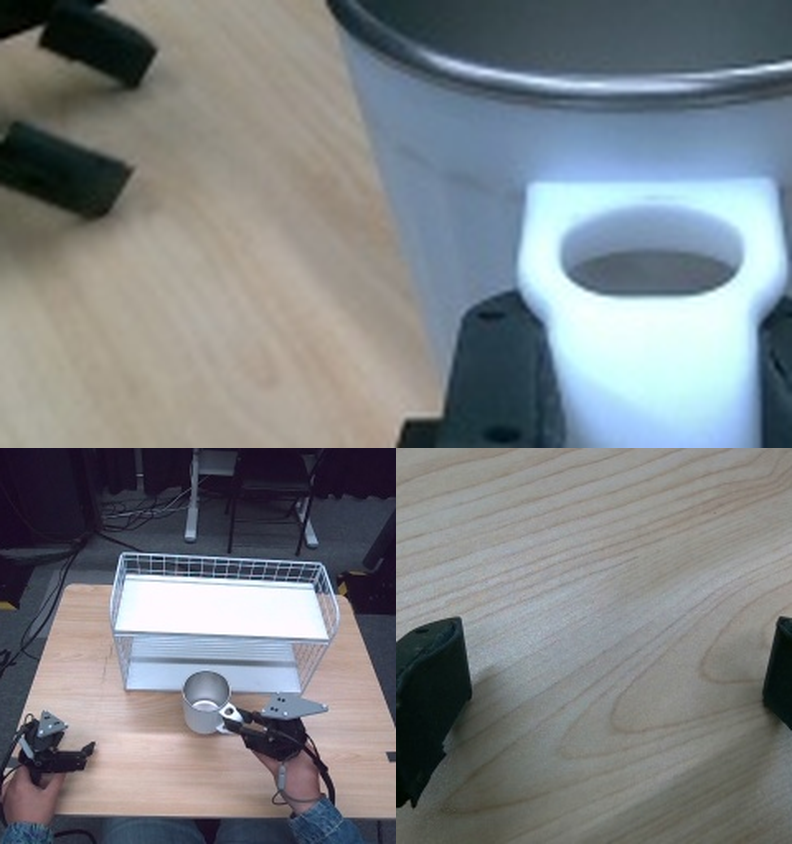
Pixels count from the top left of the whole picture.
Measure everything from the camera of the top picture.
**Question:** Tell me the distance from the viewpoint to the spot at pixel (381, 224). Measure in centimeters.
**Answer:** 32.7 centimetres.

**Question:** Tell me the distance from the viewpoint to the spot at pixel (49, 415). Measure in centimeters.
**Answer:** 29.0 centimetres.

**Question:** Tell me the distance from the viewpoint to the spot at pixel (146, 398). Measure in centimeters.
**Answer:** 28.7 centimetres.

